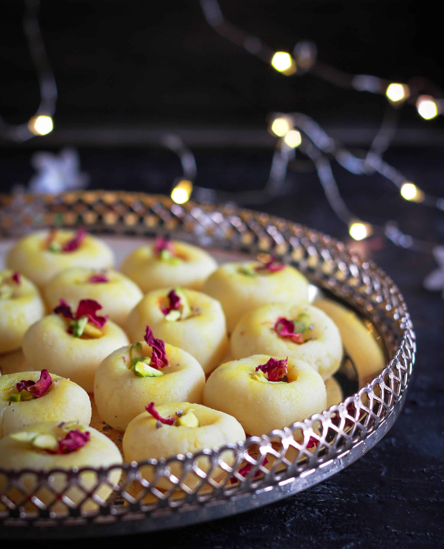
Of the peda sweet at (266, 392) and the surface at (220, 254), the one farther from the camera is the surface at (220, 254).
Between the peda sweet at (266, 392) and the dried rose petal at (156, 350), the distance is 4 cm.
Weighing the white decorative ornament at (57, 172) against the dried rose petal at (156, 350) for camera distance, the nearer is the dried rose petal.
